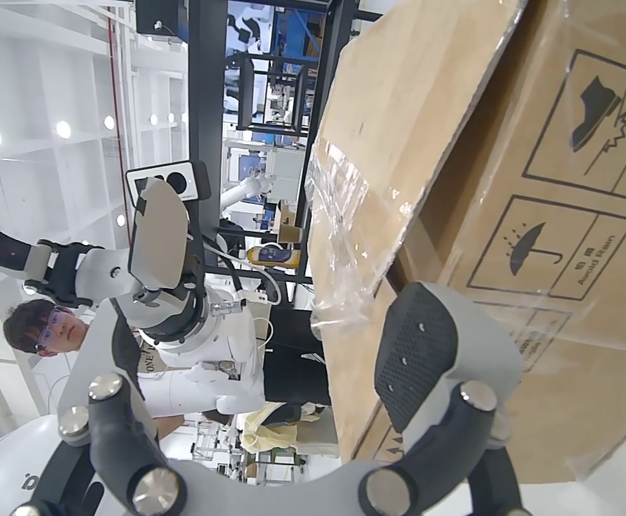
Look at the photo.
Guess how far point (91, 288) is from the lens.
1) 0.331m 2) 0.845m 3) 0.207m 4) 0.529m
3)
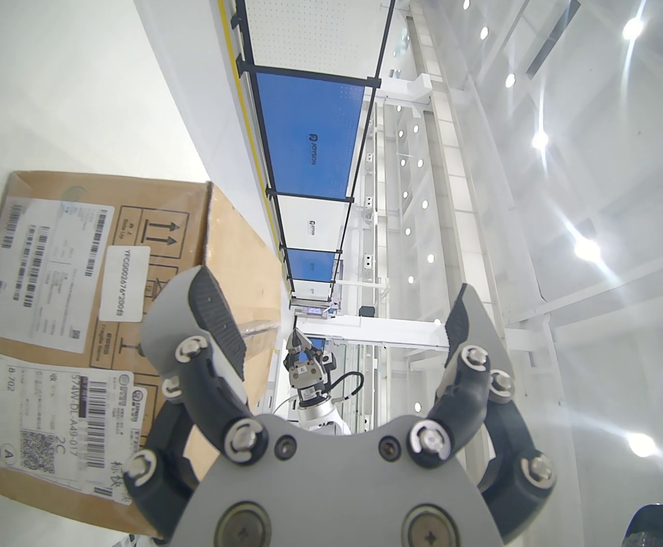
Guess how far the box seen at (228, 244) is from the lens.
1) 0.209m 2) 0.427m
1)
